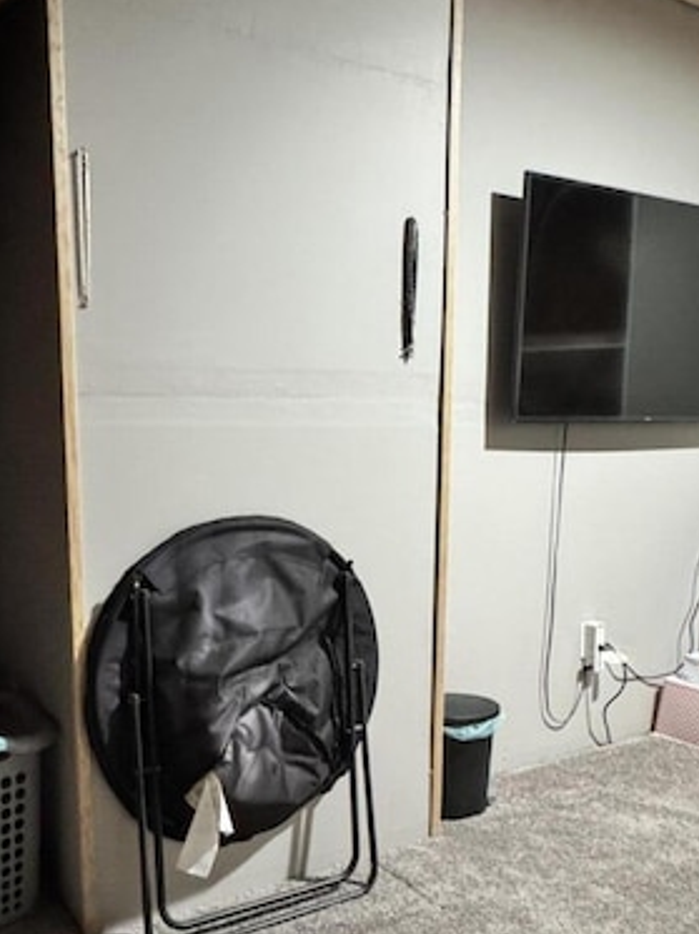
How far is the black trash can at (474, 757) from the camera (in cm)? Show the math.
Edge pixels: (473, 694), (463, 821)
True size ≈ 35.9 cm
Size in pixels = sqrt((473 - 463)^2 + (821 - 694)^2) = 127 px
Focal length ≈ 840 px
Depth = focal length * true size / size in pixels = 840 * 35.9 / 127 = 237.4 cm
